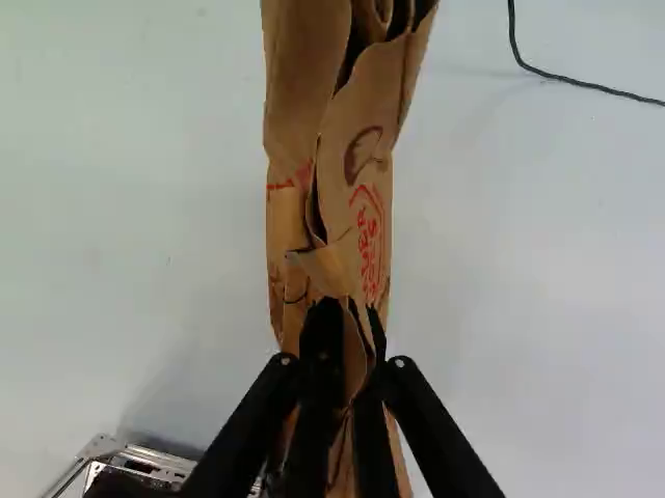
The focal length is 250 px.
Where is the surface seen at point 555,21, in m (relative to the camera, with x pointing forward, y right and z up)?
(0.591, 0.543, 0.599)

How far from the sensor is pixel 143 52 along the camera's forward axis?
488 mm

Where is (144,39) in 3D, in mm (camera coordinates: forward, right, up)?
(486, -395, 443)

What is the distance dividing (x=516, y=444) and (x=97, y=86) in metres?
1.340

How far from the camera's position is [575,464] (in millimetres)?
717

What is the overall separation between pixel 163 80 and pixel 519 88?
0.805 meters

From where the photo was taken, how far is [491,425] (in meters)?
0.671

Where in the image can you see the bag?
[339,224]

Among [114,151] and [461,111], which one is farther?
[461,111]

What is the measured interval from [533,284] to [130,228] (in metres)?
0.970

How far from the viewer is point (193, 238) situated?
53.8 cm

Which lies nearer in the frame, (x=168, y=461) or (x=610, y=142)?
(x=168, y=461)

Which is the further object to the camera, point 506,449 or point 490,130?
point 506,449

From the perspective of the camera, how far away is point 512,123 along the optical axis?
0.601m

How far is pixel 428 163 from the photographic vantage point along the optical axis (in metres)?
0.585

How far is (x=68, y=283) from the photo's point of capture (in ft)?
1.680

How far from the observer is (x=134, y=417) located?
1.827ft

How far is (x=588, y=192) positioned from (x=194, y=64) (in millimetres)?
997
